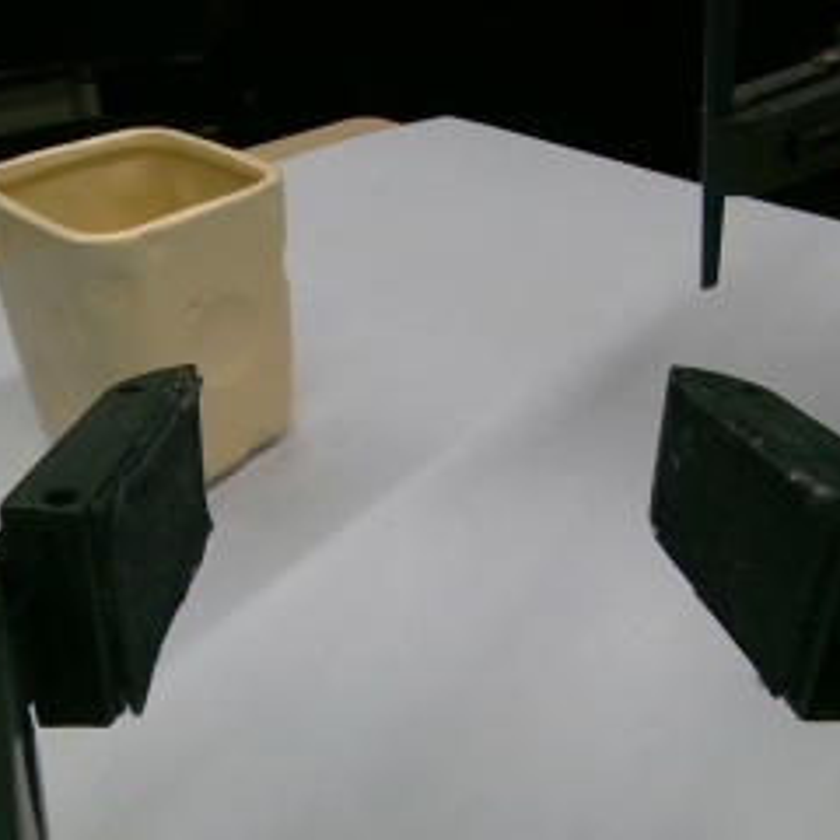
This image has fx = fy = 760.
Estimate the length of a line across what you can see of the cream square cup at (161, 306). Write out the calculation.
True size: about 9.4 cm
Edge pixels: (9, 316), (288, 298)
Size in pixels = sqrt((288 - 9)^2 + (316 - 298)^2) = 280 px
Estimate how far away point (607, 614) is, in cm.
25.1
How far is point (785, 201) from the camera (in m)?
1.072
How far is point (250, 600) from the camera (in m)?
0.251
